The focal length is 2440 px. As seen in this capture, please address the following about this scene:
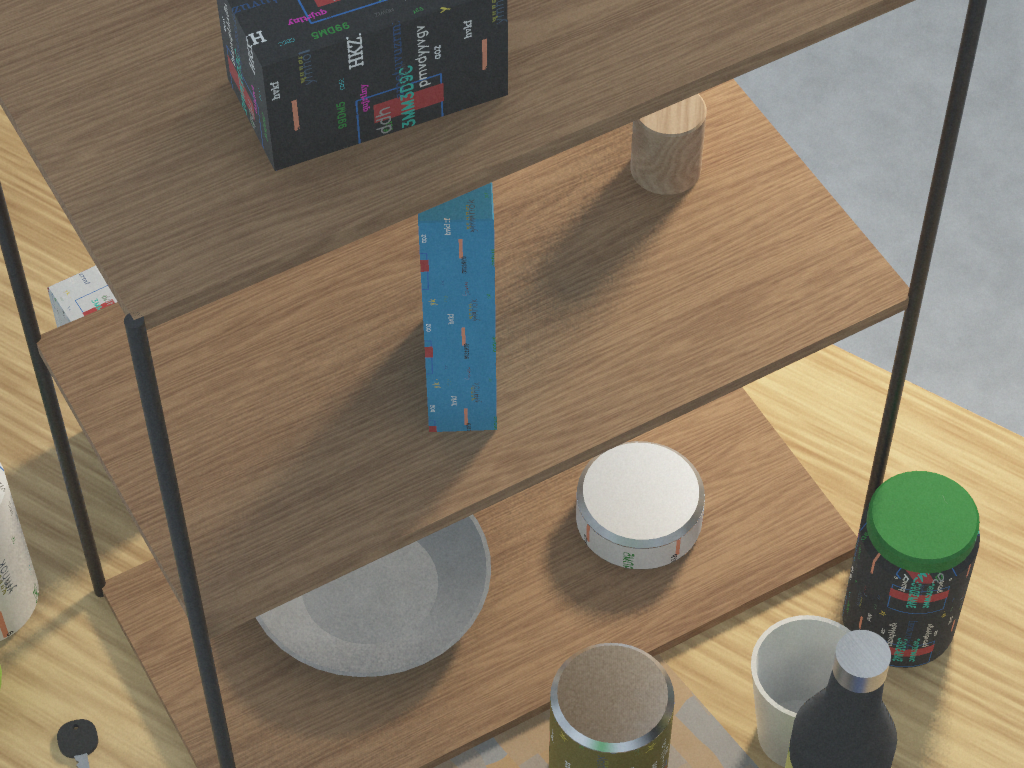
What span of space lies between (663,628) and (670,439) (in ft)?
0.494

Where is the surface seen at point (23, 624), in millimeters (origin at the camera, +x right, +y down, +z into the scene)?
(-320, 158, 1597)

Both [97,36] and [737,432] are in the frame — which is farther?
[737,432]

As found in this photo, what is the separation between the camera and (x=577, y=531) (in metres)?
1.634

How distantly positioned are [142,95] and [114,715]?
556 mm

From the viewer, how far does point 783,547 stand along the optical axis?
64.03 inches

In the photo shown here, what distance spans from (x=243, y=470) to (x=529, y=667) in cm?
31.3

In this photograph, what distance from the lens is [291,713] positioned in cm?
155.4

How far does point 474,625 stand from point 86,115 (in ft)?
1.858

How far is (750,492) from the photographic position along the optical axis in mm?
1652

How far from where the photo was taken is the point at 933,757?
1.546 m

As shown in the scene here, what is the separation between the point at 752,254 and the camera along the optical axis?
1429mm

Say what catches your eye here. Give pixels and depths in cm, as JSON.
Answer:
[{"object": "can", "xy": [640, 505], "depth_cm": 160.5}]

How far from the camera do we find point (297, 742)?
1.542 m

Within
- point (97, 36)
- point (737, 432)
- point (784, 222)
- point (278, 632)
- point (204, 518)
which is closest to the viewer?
point (97, 36)

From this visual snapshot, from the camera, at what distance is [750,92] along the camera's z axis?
2.970 meters

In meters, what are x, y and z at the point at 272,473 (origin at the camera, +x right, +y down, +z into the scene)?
(-0.132, 0.049, 1.338)

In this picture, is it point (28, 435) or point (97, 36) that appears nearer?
point (97, 36)
